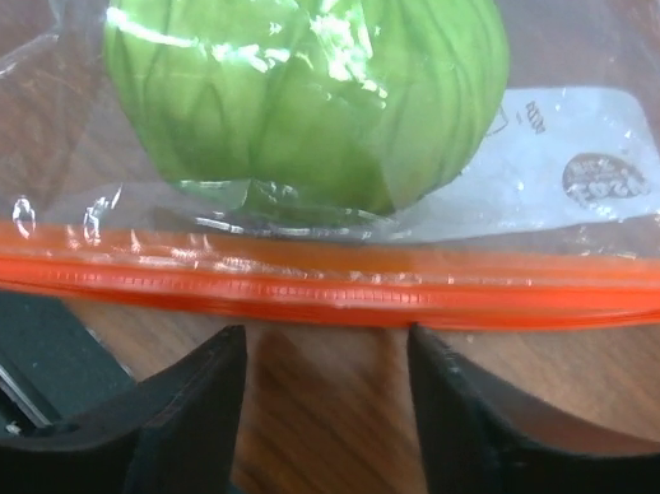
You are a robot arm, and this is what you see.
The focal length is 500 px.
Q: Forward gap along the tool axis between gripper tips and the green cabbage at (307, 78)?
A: 0.3 in.
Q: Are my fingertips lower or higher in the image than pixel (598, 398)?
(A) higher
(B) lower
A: A
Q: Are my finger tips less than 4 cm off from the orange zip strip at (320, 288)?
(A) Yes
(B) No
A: A
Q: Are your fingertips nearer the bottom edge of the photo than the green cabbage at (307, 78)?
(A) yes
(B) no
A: A
